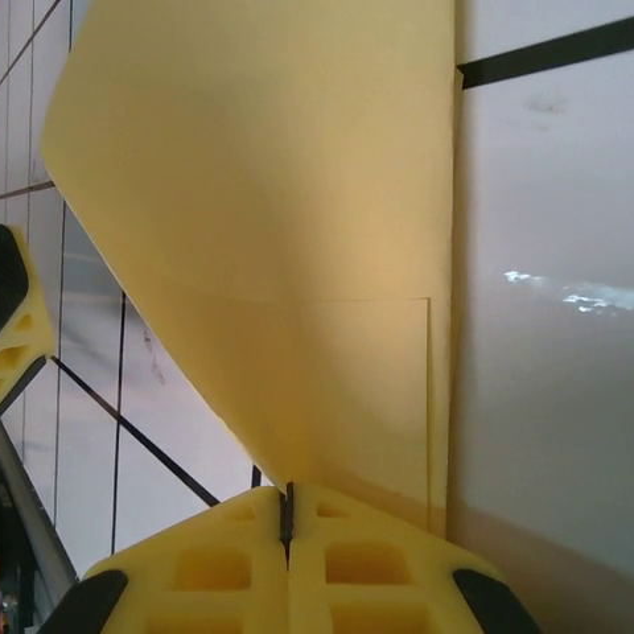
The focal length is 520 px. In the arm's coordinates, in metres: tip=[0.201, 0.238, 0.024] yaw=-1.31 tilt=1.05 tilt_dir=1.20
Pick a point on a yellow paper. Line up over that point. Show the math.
Yellow paper: pixel (248, 152)
Going straight down, the gripper lands at: (347, 501)
Error right in the image ~ -0.027 m
Error up in the image ~ 0.079 m
Image right, in the arm's axes = (cos(yaw), sin(yaw)) = (cos(-1.31), sin(-1.31)) = (0.258, -0.966)
Image up, in the arm's axes = (-sin(yaw), cos(yaw)) = (0.966, 0.258)
Move = error right * image right + error up * image up = -0.027 * (0.258, -0.966) + 0.079 * (0.966, 0.258) = (0.069, 0.046) m
Goal = tip + move = (0.201, 0.238) + (0.069, 0.046) = (0.270, 0.284) m
Length of the move = sqrt(0.069**2 + 0.046**2) = 0.083 m
Lined up already (within 0.02 m)? 0.083 >= 0.02, so no
